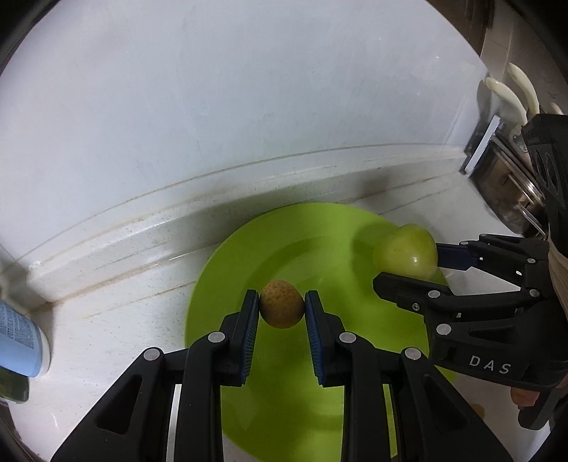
<question>So how far away from us is the surface at (x=277, y=289) in this picture? Round it.</question>
<answer>roughly 12cm</answer>
<question>how far away is the surface at (x=339, y=240) from the camera in this shot
Round it.</question>
<answer>roughly 19cm</answer>
<question>In this picture, how far from the camera is the surface at (x=187, y=280)? Round it.</question>
<answer>roughly 16cm</answer>
<question>I need the depth offset of the surface at (x=284, y=380) relative to the surface at (x=186, y=360), please. Round it.</question>
<answer>roughly 6cm</answer>
